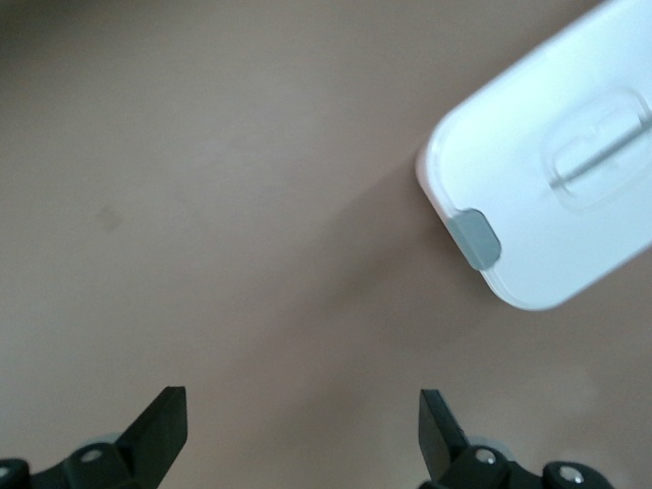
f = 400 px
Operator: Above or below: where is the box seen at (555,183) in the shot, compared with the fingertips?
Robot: The box seen at (555,183) appears above the fingertips in the shot.
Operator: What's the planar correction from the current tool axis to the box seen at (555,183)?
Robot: It's 23.8 cm right and 10.7 cm up in the gripper's frame.
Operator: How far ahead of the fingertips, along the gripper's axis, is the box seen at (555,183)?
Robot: 24.1 cm forward.
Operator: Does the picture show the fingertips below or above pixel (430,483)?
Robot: The fingertips appear above pixel (430,483) in the picture.
